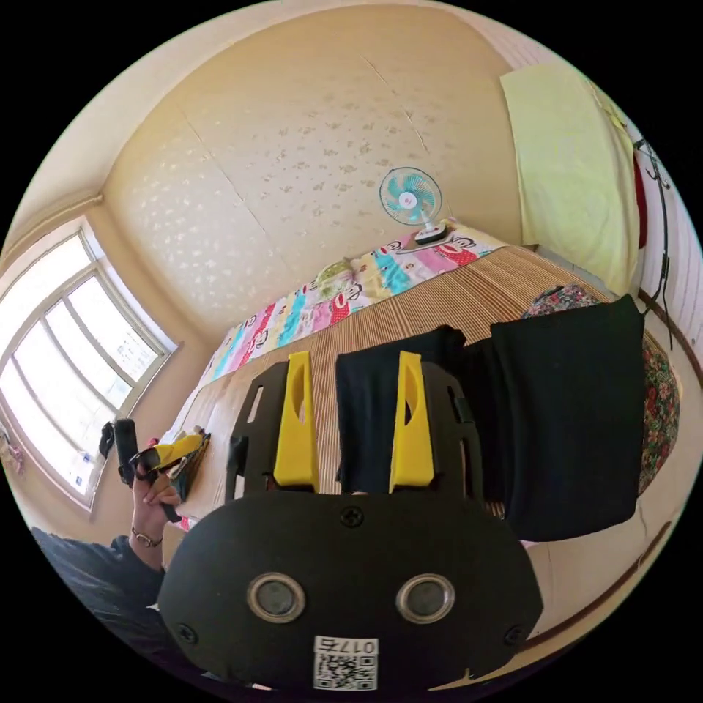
> Is the distance from the camera to the surface at (218, 373) smaller than the distance from the camera to the surface at (521, 260)?
no
> Which lies at the greater depth: the surface at (411, 238) or the surface at (230, 350)?
The surface at (230, 350), I'd say.
> Between the surface at (411, 238) and the surface at (230, 350), how far is it in centimetres?
Straight line: 158.9 centimetres.
> Tell me the distance from the viewpoint to the surface at (369, 302). Use centimetres.
Roughly 91.8 centimetres from the viewpoint.
> Estimate the distance from the camera to the surface at (253, 192). Use centimetres.
It's about 110.3 centimetres away.
> What's the z-distance of the surface at (534, 376) from the camera in centimetres?
Approximately 23.5 centimetres.
> Checking: how far is the surface at (253, 192) from the surface at (534, 376) in centimetres?
~179.6 centimetres
